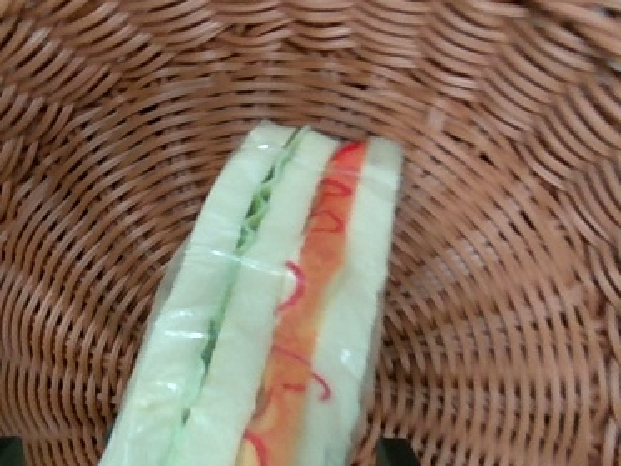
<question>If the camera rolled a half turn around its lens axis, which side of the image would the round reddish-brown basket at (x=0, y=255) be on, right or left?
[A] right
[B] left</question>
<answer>[A] right</answer>
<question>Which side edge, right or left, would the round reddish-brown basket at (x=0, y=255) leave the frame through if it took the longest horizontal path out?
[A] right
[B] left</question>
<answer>[A] right</answer>
